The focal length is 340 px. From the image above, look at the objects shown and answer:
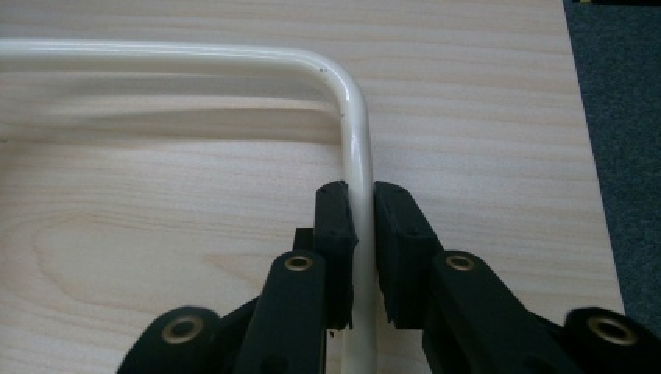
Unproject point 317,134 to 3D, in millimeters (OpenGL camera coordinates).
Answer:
(-5, 22, -143)

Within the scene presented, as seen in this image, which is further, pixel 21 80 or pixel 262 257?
pixel 21 80

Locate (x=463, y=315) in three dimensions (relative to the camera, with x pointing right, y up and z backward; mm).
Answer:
(23, -22, -57)

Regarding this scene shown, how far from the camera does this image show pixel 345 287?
77mm

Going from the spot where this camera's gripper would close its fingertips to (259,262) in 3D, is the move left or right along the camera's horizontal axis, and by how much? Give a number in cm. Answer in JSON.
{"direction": "left", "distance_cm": 3.4}

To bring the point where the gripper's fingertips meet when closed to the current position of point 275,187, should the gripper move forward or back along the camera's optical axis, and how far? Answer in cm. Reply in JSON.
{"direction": "forward", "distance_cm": 2.2}

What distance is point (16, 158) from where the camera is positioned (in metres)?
0.146

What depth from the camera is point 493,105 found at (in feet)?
0.471

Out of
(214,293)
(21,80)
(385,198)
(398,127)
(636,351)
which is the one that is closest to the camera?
(636,351)

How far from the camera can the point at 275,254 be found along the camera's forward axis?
12.4 cm

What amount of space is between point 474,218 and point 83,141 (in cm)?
16.7

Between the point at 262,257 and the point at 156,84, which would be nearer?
the point at 262,257

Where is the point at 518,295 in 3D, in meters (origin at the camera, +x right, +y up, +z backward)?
(0.065, -0.037, -0.115)

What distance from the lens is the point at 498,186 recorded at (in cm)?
13.0

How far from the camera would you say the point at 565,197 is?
0.416 ft

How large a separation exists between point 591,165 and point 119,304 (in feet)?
0.607

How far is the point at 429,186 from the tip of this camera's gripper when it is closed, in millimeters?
37

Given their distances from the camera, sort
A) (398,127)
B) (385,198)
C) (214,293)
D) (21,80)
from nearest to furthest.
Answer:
(385,198), (214,293), (398,127), (21,80)

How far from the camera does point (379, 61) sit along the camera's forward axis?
15.6 cm

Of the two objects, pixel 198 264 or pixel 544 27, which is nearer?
pixel 198 264

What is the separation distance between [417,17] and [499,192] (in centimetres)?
9.5

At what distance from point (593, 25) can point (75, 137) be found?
1.270m

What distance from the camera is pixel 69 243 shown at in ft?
0.426

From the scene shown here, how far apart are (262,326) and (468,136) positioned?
0.117m

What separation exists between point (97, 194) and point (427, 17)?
169 millimetres

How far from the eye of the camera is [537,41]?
15.6cm

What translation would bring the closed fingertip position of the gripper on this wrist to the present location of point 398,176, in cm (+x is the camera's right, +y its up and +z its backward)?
(1.8, 1.3, -2.1)
